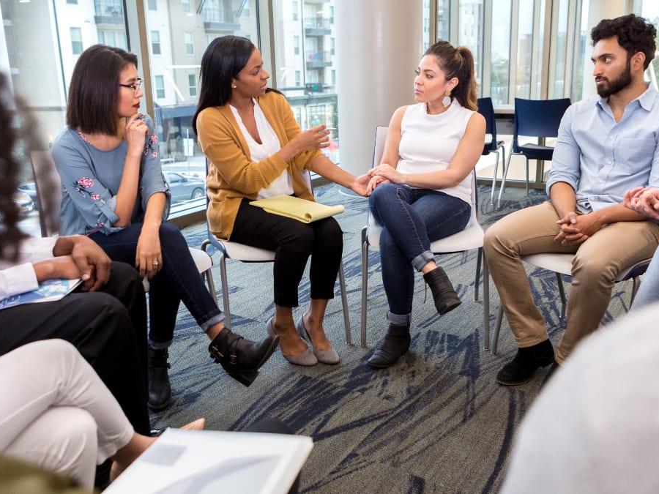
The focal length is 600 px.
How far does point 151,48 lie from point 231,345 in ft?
10.1

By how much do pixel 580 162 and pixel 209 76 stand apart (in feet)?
5.02

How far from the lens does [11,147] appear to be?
53cm

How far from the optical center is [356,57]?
5.30 meters

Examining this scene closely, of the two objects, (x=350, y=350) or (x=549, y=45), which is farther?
(x=549, y=45)

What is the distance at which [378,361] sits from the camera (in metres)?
2.32

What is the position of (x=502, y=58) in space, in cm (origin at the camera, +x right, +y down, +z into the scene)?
(192, -210, 671)

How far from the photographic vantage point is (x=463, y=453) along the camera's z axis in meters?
1.79

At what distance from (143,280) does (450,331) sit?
1361 mm

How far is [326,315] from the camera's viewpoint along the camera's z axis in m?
2.87

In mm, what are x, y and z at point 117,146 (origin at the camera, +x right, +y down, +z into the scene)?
(-763, -364, 2137)

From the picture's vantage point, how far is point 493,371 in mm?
2294

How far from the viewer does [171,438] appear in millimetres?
984

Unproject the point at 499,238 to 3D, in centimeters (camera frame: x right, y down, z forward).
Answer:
(62, -3, 220)

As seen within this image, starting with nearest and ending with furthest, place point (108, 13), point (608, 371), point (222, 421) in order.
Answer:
point (608, 371) < point (222, 421) < point (108, 13)

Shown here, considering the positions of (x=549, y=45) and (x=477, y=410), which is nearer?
(x=477, y=410)

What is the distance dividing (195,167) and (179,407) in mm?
3176

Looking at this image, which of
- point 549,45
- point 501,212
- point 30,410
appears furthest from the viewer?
point 549,45

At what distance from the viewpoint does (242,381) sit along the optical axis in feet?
6.66

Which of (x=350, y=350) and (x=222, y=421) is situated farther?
(x=350, y=350)

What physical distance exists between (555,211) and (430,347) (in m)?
0.73

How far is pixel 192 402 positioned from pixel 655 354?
2.00 metres

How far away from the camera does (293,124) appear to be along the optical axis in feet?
8.62
